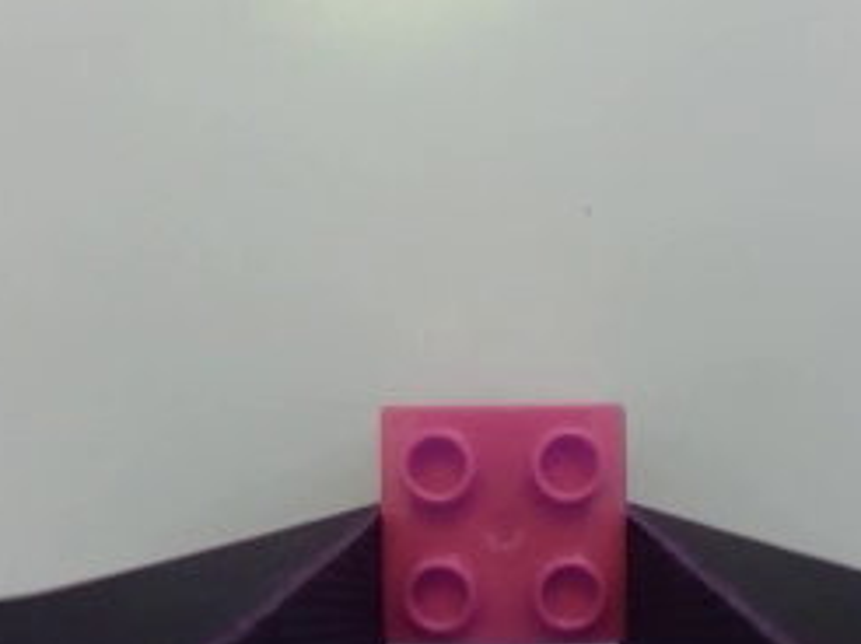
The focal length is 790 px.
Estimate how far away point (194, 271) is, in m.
0.128
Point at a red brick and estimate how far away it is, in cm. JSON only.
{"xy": [505, 519], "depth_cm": 9.8}
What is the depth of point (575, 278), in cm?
13.2
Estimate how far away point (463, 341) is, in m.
0.129
